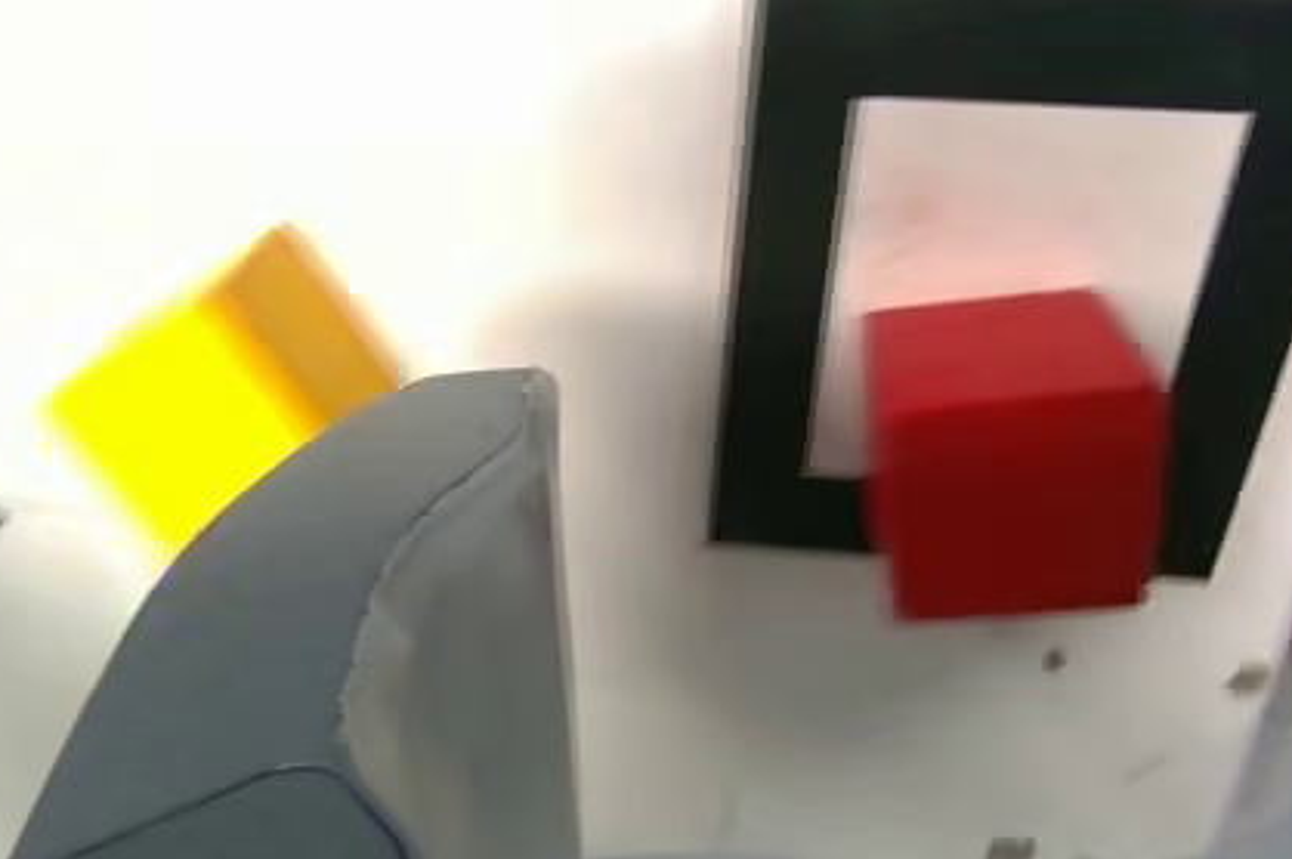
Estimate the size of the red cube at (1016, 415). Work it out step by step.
Physical span ≈ 5.3 cm
Endpoints: (1016, 298), (1016, 613)
Span in pixels = 613 - 298 = 315 px
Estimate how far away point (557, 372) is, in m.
0.228
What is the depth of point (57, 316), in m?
0.236
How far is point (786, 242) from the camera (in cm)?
21.0
